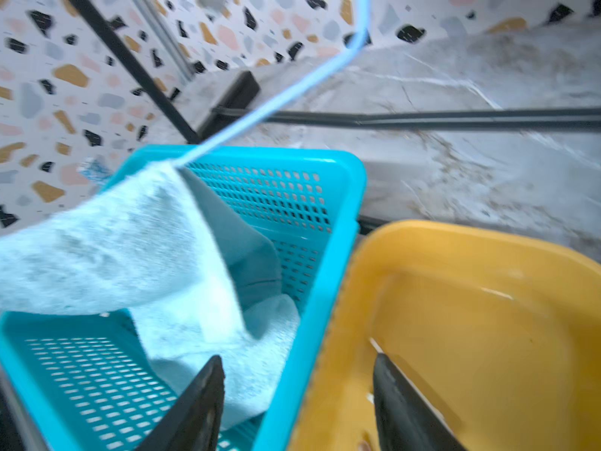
If I'm looking through this camera, how far away is point x=326, y=370? Use mm. Answer: 177
Which is nearer to us in this shot, point x=412, y=261 or point x=465, y=380? Answer: point x=465, y=380
camera to point x=6, y=295 distance pls
Use mm. Answer: 207
What's the distance to point x=144, y=230 from the camera position? Use mm. Answer: 158
